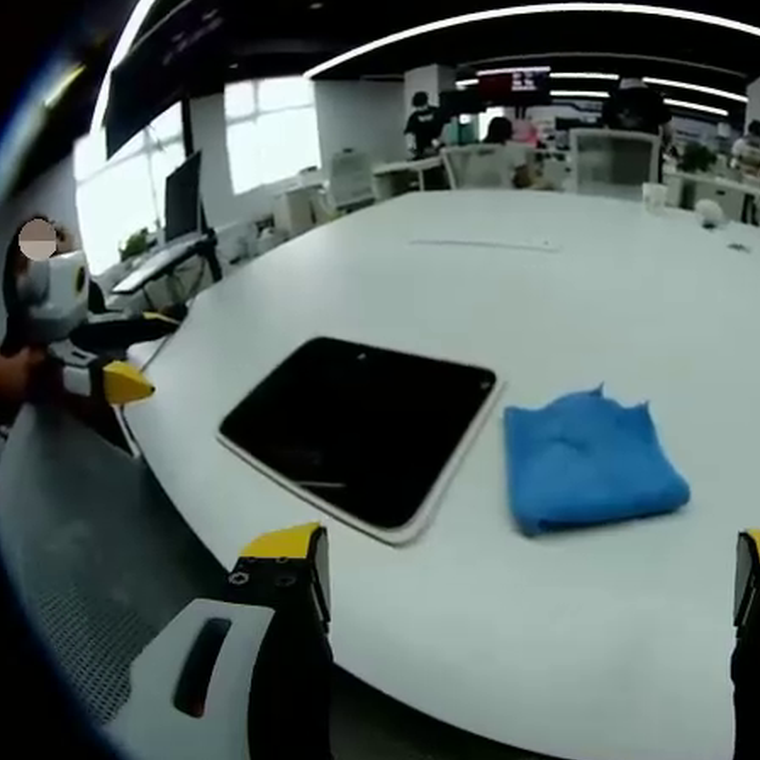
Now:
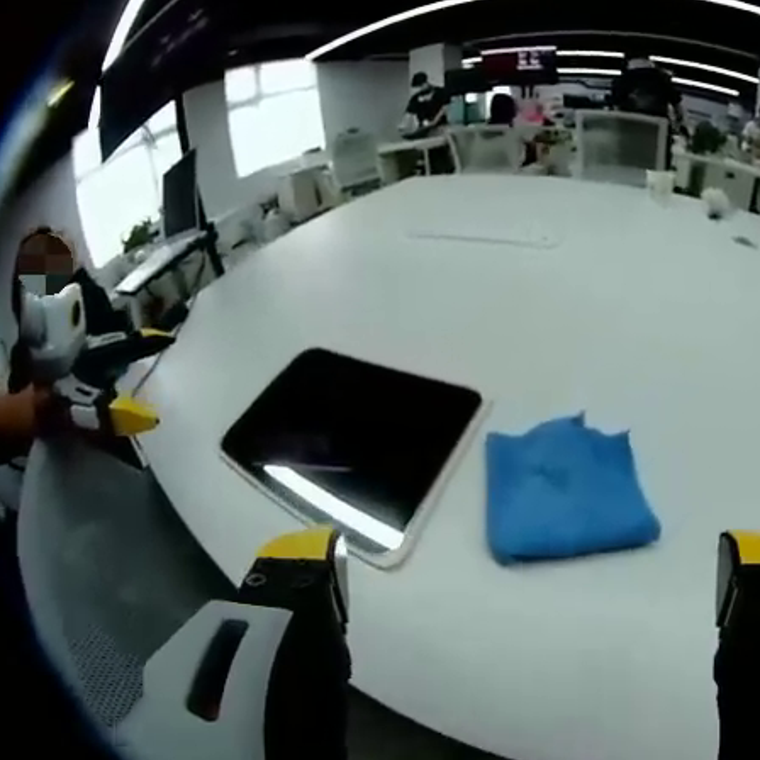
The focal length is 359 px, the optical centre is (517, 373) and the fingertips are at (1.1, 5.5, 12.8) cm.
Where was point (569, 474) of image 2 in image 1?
[592, 443]
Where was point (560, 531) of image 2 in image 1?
[587, 497]
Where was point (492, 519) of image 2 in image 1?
[515, 489]
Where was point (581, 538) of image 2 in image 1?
[608, 504]
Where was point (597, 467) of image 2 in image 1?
[620, 436]
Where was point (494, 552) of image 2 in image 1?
[517, 520]
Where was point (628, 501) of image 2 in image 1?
[653, 468]
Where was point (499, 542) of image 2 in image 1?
[523, 509]
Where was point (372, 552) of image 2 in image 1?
[385, 527]
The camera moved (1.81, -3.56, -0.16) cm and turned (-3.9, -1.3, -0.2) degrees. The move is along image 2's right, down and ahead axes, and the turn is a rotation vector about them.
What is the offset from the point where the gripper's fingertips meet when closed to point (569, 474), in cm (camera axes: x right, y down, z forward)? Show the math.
Same point in image 1: (592, 443)
Lens distortion: small
With the camera's turn undone = (592, 443) rotated by (3.9, 1.3, 0.2) degrees = (599, 418)
Parallax in y = 418 - 474 = -56 px
Pixels from centre = 418 - 373 = 45 px
Depth = (focal length * move down - pixels from centre * move ahead) / parallax = (359 * (-3.56) - 45 * (-0.16)) / (-56) = (-1278.04 - (-7.2)) / (-56) = -1270.84 / (-56) = 22.7 cm
Right of the camera ≈ 3.4 cm
Down from the camera ≈ 6.6 cm
Offset = (right, down, depth) - fingertips = (3.4, 6.6, 22.7) - (1.1, 5.5, 12.8) = (2.3, 1.1, 9.9) cm
Between the fingers? no
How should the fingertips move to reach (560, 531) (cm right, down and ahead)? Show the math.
Same point in image 1: (587, 497)
Lens distortion: too large to triangulate
Depth ≈ 18.9 cm
Right of the camera ≈ 2.4 cm
Down from the camera ≈ 9.0 cm
Offset = (right, down, depth) - fingertips = (2.4, 9.0, 18.9) - (1.1, 5.5, 12.8) = (1.3, 3.5, 6.1) cm
Between the fingers? no
